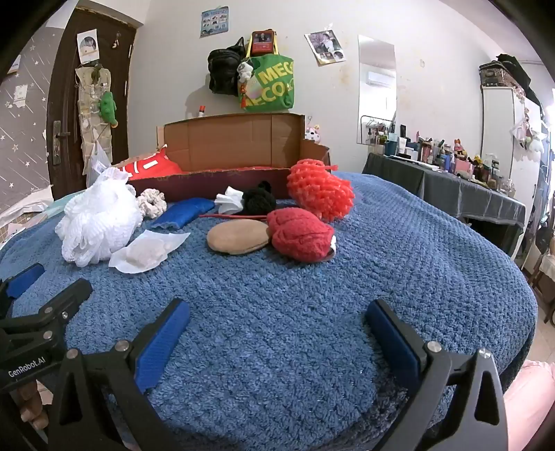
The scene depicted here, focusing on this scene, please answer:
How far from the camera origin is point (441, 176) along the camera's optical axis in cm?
70.5

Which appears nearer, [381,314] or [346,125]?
[381,314]

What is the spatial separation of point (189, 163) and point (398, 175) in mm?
947

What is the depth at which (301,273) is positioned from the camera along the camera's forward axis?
138 mm

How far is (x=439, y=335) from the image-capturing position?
0.083m

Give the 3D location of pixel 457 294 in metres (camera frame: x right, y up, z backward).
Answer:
(0.127, -0.038, -0.107)

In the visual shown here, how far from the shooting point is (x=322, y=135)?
1261mm

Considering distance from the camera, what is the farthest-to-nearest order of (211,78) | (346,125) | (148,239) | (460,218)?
(346,125) → (211,78) → (460,218) → (148,239)

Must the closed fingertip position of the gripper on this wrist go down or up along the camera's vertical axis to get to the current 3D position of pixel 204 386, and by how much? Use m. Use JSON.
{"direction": "down", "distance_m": 0.021}

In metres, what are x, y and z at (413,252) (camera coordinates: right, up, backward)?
(0.118, -0.010, -0.158)

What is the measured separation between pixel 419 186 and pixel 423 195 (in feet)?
0.139

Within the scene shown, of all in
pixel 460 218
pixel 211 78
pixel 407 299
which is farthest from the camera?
pixel 211 78

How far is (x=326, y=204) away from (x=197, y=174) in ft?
0.537

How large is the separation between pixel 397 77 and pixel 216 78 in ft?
4.071

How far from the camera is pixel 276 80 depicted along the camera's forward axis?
0.966m

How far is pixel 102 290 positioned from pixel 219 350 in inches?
4.00

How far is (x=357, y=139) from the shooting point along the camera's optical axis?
4.141 feet

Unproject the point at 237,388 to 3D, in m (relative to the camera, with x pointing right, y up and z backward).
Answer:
(-0.016, -0.058, -0.067)

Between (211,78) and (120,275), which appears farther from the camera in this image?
(211,78)

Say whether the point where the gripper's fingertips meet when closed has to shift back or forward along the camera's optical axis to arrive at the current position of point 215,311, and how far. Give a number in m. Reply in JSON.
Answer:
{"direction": "back", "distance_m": 0.024}

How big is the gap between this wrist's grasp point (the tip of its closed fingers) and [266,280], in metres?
0.014

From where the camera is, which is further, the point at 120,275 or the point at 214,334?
the point at 120,275

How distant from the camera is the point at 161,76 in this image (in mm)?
1027

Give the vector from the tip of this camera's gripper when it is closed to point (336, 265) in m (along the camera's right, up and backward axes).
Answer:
(0.040, 0.019, -0.017)

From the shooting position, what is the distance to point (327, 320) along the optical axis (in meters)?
0.101

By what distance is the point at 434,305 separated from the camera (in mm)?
103

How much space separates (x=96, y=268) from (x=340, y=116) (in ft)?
4.833
